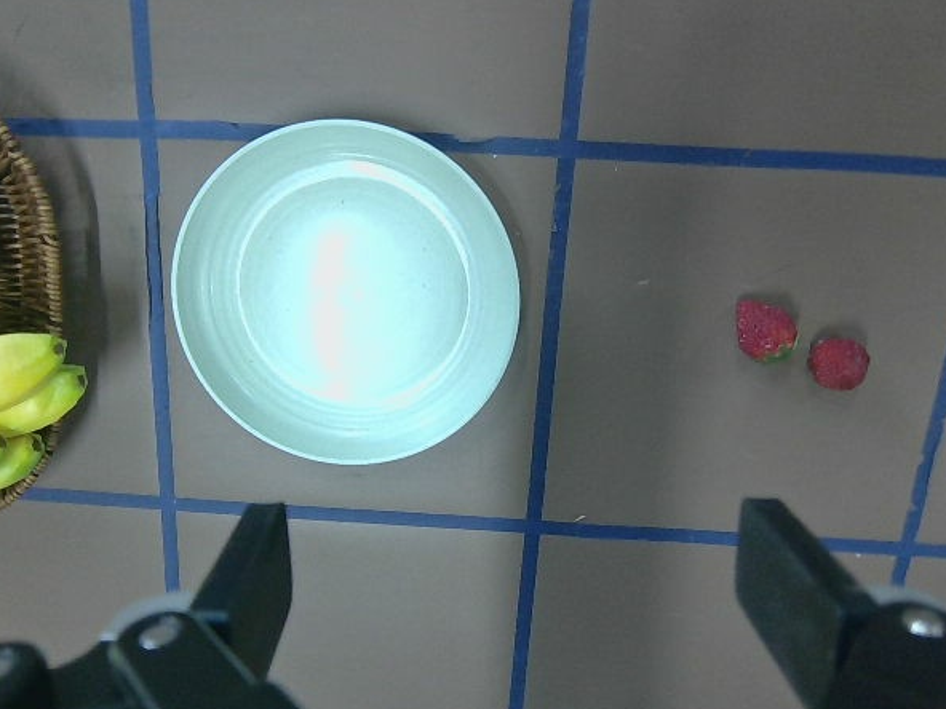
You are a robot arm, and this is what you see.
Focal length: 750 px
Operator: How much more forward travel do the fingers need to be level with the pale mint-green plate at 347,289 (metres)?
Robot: About 0.280 m along the axis.
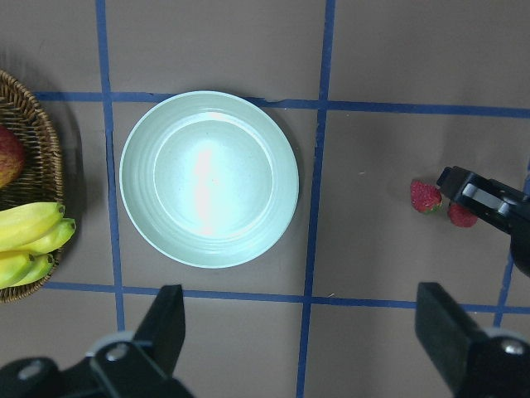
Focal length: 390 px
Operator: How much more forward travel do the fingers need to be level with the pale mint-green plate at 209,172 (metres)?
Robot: About 0.282 m along the axis.
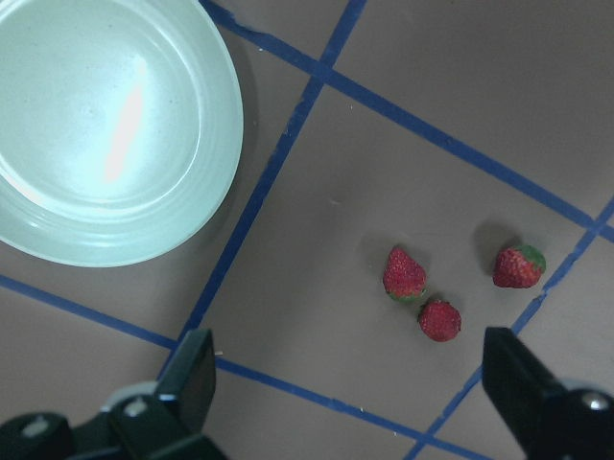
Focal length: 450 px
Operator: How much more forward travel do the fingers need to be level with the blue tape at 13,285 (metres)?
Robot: About 0.158 m along the axis.
